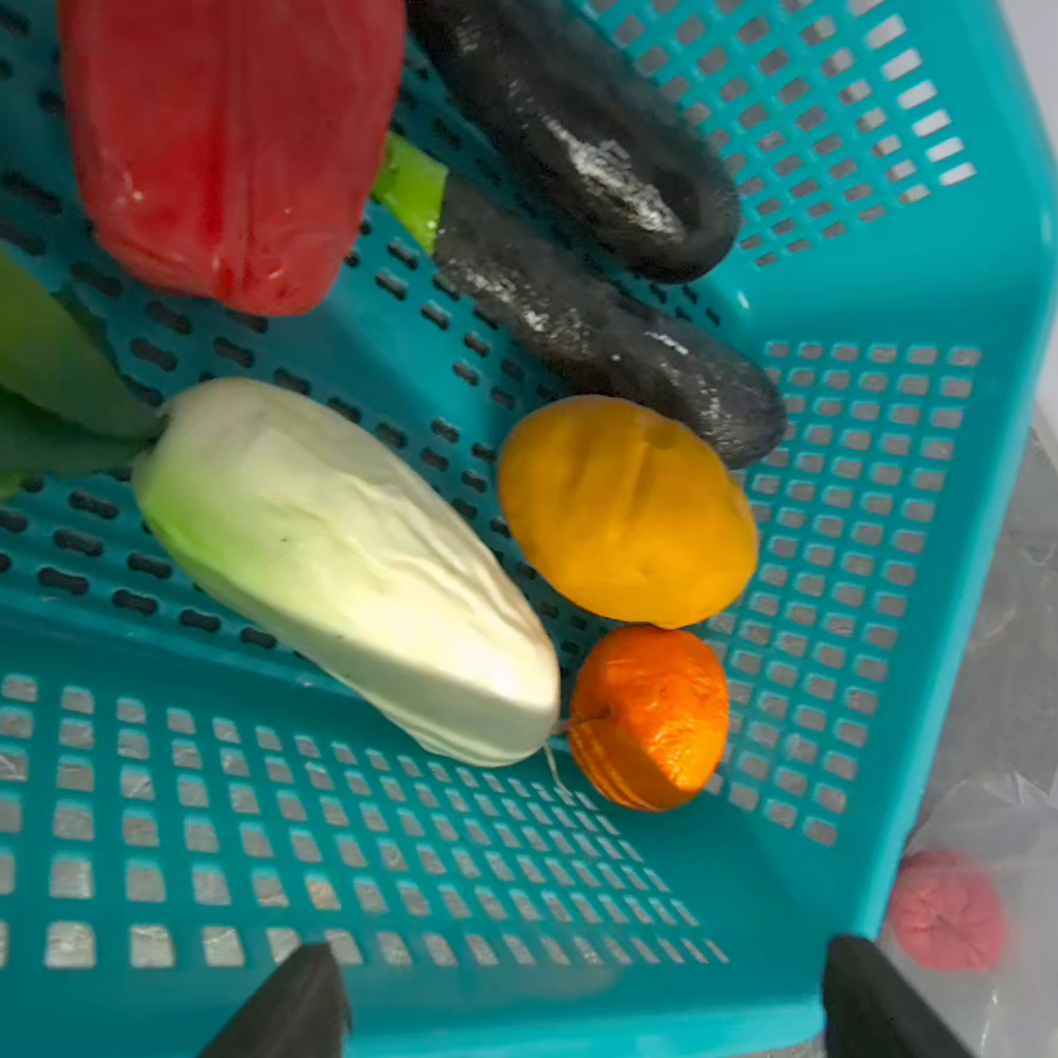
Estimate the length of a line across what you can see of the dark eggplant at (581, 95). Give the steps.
Real size: about 4.0 cm
Edges: (512, 166), (622, 55)
Apparent size = sqrt((622 - 512)^2 + (166 - 55)^2) = 156 px
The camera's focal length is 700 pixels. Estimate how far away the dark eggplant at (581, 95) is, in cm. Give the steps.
Depth = focal length * real size / apparent size = 700 * 4.0 / 156 = 17.9 cm
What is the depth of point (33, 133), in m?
0.147
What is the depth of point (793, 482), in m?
0.260
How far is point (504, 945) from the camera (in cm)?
14.8
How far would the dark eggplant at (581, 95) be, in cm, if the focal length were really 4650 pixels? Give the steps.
Depth = focal length * real size / apparent size = 4650 * 4.0 / 156 = 119.2 cm
